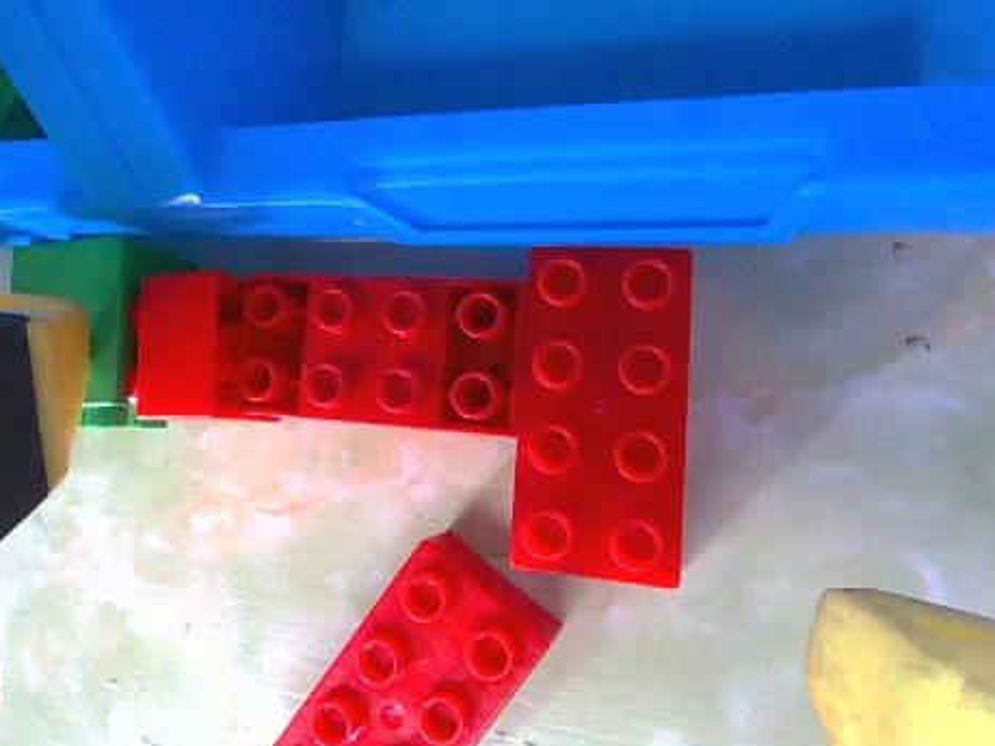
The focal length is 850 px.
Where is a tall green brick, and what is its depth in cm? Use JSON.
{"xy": [100, 273], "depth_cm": 18.8}
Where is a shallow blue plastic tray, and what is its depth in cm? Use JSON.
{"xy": [277, 14], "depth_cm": 17.8}
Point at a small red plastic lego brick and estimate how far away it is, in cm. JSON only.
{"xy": [450, 641], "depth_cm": 16.3}
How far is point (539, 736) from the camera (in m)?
0.17
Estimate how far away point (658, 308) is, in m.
0.16
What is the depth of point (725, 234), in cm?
15.2
